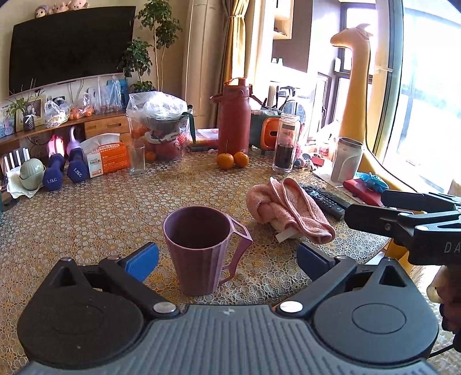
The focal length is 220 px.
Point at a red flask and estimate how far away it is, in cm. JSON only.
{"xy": [235, 118], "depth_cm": 62.3}
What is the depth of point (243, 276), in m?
0.295
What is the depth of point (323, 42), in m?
1.973
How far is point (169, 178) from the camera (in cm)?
55.2
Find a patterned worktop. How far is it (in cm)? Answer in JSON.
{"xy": [115, 213], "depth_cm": 39.7}
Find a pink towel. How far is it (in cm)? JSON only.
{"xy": [288, 211], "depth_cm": 34.0}
